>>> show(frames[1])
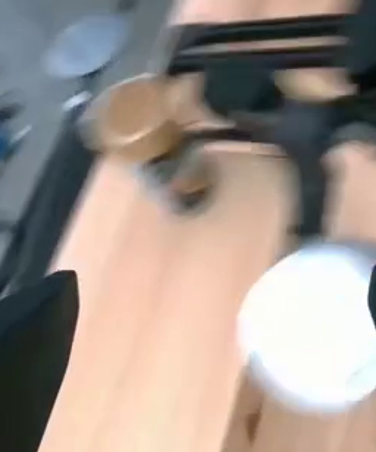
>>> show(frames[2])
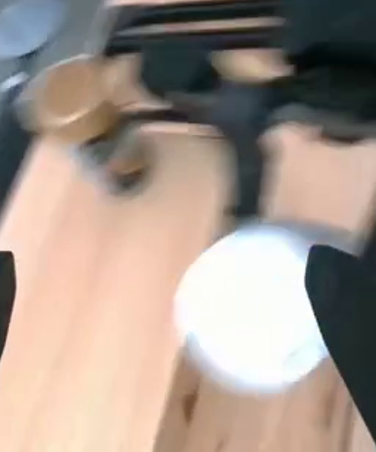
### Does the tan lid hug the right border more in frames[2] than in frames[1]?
No

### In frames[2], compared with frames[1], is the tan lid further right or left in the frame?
Left

